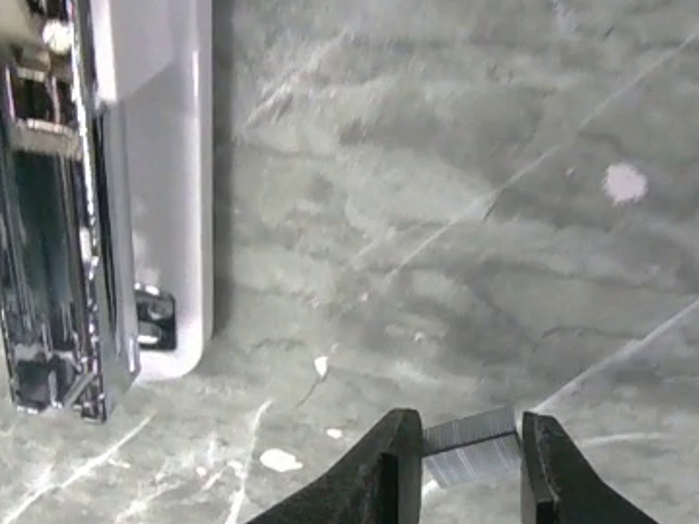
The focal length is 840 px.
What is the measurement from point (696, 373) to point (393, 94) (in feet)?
0.253

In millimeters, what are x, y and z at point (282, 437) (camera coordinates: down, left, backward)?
(37, 13, -180)

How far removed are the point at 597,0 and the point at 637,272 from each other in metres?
0.048

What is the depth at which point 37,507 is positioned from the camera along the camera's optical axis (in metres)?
0.206

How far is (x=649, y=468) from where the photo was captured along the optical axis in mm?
166

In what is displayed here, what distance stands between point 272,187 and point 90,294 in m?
0.036

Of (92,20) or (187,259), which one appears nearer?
(92,20)

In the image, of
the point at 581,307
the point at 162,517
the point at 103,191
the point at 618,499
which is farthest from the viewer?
the point at 162,517

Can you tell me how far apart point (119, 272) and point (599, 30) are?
81mm

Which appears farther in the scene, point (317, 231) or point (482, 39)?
point (317, 231)

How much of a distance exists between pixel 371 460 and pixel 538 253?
0.165 feet

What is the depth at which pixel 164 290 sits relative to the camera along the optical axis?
0.505ft

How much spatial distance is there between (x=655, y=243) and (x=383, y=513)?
6.6cm

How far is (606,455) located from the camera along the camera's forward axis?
6.55 inches

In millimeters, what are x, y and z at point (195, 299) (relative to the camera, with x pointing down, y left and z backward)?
(7, 26, -155)

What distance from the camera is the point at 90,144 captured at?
0.121m

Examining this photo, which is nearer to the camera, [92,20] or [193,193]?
[92,20]

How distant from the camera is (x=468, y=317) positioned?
0.511 feet

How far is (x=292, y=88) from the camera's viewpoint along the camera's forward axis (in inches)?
5.53

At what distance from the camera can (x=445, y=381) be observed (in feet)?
0.539

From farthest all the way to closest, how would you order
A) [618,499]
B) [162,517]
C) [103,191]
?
[162,517] → [103,191] → [618,499]

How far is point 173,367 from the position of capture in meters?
0.163

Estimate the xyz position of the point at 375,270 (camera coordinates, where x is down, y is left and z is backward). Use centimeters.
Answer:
(0.2, -0.5, -15.5)
